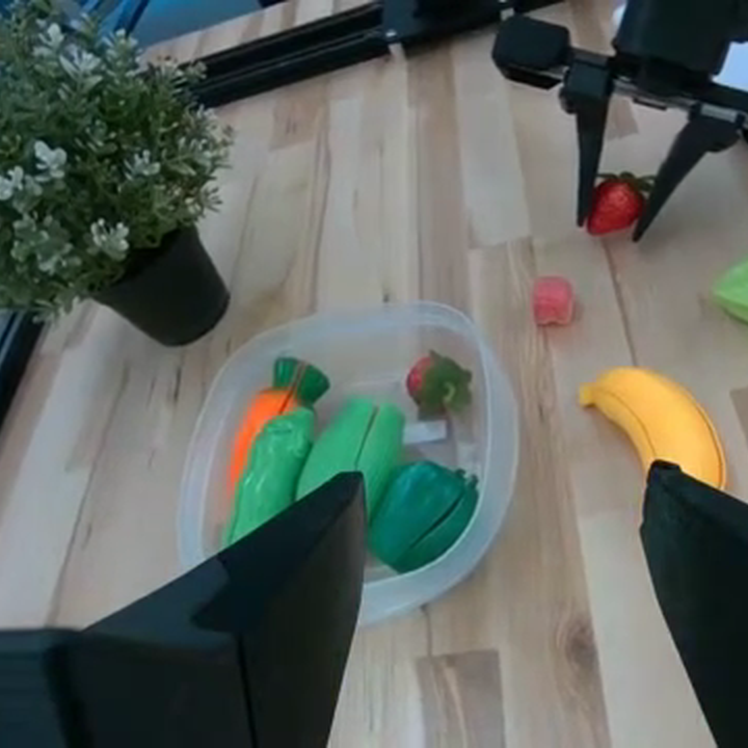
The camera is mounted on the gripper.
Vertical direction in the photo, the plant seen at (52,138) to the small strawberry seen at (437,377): down.
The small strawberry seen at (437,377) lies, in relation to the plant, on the right side of it in the image.
